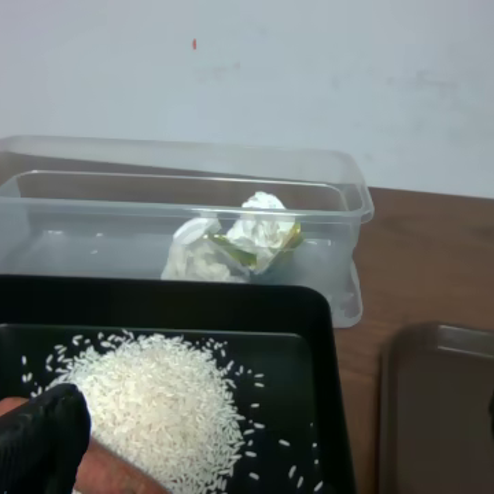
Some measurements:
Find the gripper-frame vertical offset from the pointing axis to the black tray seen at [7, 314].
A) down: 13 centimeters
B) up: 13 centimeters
A
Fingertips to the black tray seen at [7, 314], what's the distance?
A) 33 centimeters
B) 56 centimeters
A
